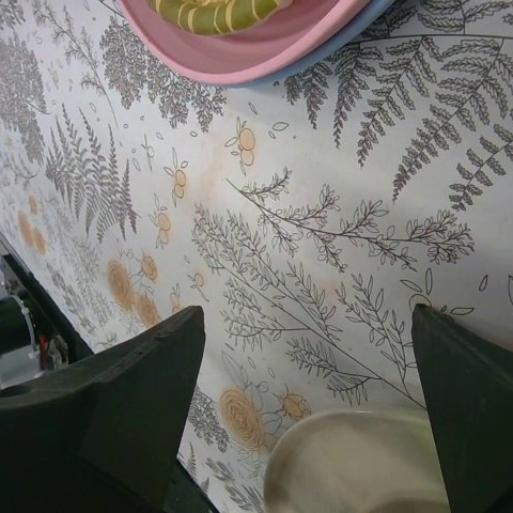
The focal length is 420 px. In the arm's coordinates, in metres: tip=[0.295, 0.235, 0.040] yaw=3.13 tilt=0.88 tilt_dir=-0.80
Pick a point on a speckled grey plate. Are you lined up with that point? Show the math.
Speckled grey plate: at (356, 460)
Where the gripper would land if lowered vertically: (354, 293)
Offset right in the picture: about 0.004 m
Offset up in the picture: about -0.080 m
Picture right, in the arm's axes = (cos(yaw), sin(yaw)) = (cos(3.13), sin(3.13)) = (-1.000, 0.012)
Picture up, in the arm's axes = (-sin(yaw), cos(yaw)) = (-0.012, -1.000)
Move = offset right * picture right + offset up * picture up = 0.004 * (-1.000, 0.012) + (-0.080) * (-0.012, -1.000) = (-0.003, 0.080) m
New position = tip + move = (0.295, 0.235) + (-0.003, 0.080) = (0.292, 0.315) m
Distance to move = sqrt((-0.003)^2 + 0.080^2) = 0.080 m
Lined up (within 0.02 m)? 0.080 >= 0.02, so no
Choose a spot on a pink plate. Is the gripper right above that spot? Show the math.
Pink plate: at (239, 58)
Where the gripper would land if lowered vertically: (354, 293)
Offset right in the picture: about -0.023 m
Offset up in the picture: about 0.086 m
Picture right, in the arm's axes = (cos(yaw), sin(yaw)) = (cos(3.13), sin(3.13)) = (-1.000, 0.012)
Picture up, in the arm's axes = (-sin(yaw), cos(yaw)) = (-0.012, -1.000)
Move = offset right * picture right + offset up * picture up = -0.023 * (-1.000, 0.012) + 0.086 * (-0.012, -1.000) = (0.022, -0.086) m
New position = tip + move = (0.295, 0.235) + (0.022, -0.086) = (0.317, 0.149) m
Distance to move = sqrt(0.022^2 + (-0.086)^2) = 0.089 m
Lined up (within 0.02 m)? 0.089 >= 0.02, so no
